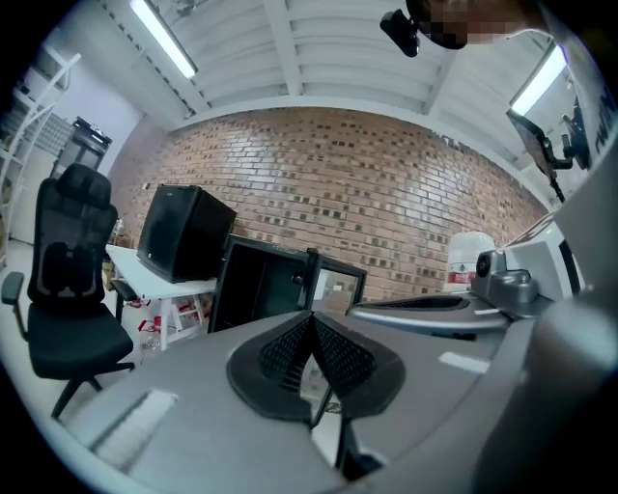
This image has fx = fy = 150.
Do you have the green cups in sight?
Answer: No.
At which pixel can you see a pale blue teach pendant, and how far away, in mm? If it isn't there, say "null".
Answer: null
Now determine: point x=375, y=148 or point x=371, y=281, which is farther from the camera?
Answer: Point x=375, y=148.
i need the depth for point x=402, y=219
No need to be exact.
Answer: 848mm.
